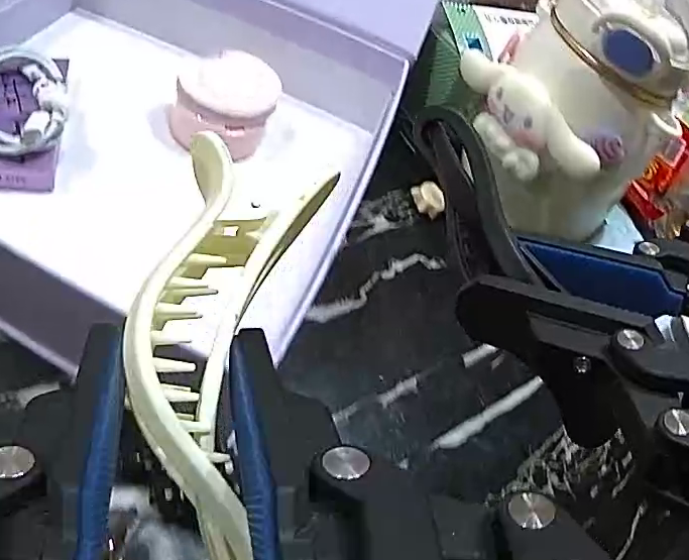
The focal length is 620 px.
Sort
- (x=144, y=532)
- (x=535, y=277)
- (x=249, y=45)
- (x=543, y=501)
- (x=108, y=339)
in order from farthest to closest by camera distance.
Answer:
(x=249, y=45)
(x=144, y=532)
(x=535, y=277)
(x=108, y=339)
(x=543, y=501)

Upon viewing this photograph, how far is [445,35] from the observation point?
331 millimetres

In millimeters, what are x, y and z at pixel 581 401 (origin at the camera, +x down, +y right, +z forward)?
(32, 62, 148)

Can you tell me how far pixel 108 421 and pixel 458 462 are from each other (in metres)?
0.200

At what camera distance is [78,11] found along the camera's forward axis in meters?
0.350

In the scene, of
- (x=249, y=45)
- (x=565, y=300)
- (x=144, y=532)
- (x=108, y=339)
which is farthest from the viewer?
(x=249, y=45)

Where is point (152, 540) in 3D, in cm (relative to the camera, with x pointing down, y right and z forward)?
(9.3, -6.1, 19.6)

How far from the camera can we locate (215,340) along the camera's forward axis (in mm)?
115

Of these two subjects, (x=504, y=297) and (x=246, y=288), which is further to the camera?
(x=504, y=297)

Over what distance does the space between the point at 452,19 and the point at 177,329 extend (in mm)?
278

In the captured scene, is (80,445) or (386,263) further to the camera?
(386,263)

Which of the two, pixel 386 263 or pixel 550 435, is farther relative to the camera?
pixel 386 263

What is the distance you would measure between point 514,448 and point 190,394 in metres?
0.208

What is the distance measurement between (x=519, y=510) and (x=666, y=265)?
0.396 feet

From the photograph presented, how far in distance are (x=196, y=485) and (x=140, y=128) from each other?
247 mm

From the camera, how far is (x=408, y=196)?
0.351 metres

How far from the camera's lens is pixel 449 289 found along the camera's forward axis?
31.9cm

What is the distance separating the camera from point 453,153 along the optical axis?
191mm

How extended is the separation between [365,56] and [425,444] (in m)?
0.208

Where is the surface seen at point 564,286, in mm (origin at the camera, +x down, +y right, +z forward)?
(4, 66, 178)

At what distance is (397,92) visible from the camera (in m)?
0.307

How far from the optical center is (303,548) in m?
0.075

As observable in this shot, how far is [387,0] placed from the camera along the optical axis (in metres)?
0.322
